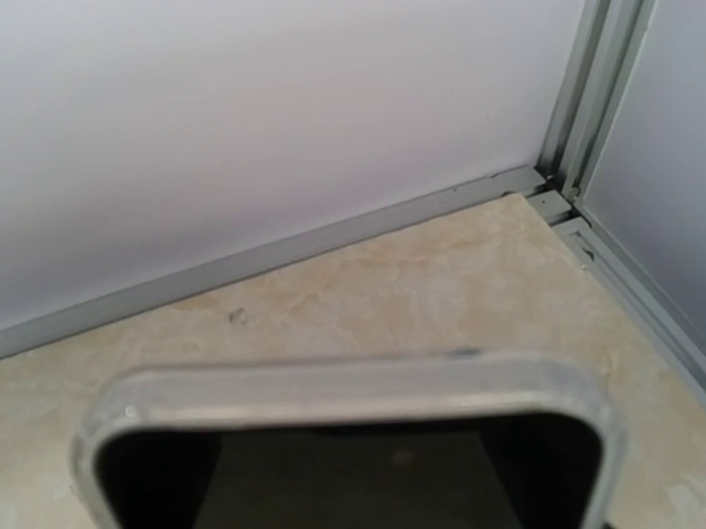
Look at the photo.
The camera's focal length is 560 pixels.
Prompt: is the surface at [483, 114] closer than 240 millimetres to the camera
Response: no

Prompt: I'm wondering how far the surface at [590, 360] is from the surface at [483, 114].
Response: ~168 millimetres

Prompt: Determine whether the surface at [511, 84] is positioned at a distance of less than 600 millimetres from the camera.
Response: yes

Prompt: How far away does the surface at [590, 360] sit from the point where this was shot?
Response: ~279 millimetres

Prompt: I'd like to know the distance between the surface at [511, 84] and the surface at [653, 353].
Response: ~184 millimetres

Prompt: How far is the surface at [203, 43] located from the surface at [608, 217]?
Response: ~309 millimetres

Prompt: Depth ordering question: the surface at [203, 43] in front of the surface at [584, 368] relative to the camera?
Response: yes

